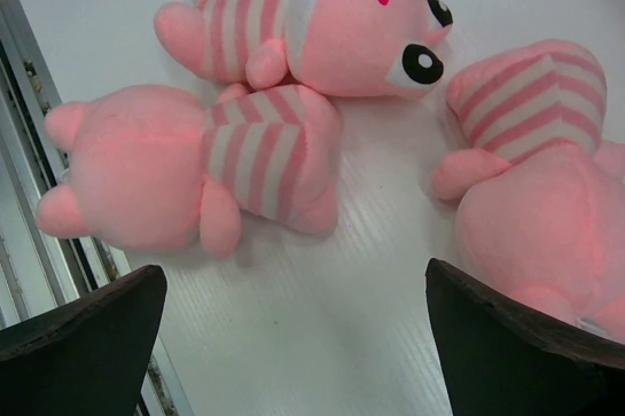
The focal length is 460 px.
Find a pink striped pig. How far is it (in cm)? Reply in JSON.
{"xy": [344, 22], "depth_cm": 27.2}
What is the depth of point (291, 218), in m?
0.291
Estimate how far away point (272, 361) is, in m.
0.307
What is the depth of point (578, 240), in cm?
23.1
